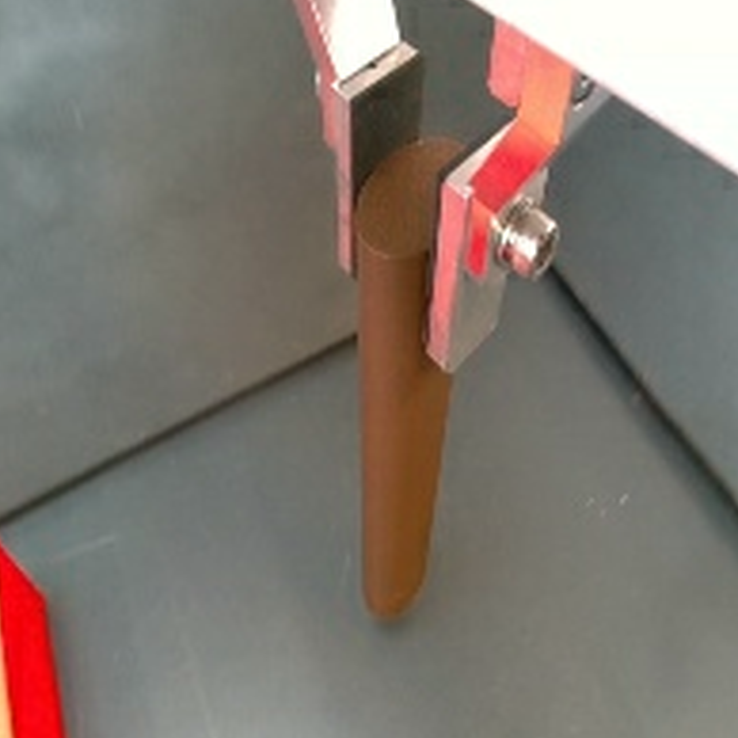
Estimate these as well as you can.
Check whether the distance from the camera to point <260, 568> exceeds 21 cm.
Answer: yes
